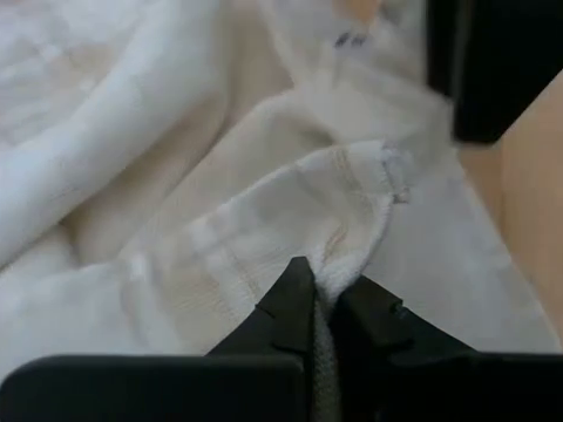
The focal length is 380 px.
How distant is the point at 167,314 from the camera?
0.463 feet

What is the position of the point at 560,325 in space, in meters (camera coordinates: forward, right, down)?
(0.157, 0.116, 0.048)

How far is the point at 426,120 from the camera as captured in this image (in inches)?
7.07

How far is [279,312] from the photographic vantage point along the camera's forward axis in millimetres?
71

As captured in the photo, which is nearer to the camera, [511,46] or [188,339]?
[511,46]

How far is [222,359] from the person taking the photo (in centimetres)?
3.5

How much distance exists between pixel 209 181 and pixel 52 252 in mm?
70

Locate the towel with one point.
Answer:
(352, 252)

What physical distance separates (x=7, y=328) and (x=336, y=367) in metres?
0.119

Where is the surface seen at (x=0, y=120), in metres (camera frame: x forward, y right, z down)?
(0.181, -0.136, -0.044)

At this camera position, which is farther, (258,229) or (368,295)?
(258,229)

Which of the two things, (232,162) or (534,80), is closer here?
(534,80)

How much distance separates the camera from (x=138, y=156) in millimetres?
171

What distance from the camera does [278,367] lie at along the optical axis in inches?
1.37

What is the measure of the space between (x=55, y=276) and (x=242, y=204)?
77mm

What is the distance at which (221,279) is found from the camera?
0.466ft

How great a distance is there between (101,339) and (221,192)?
0.075 metres

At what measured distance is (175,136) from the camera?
0.178 metres
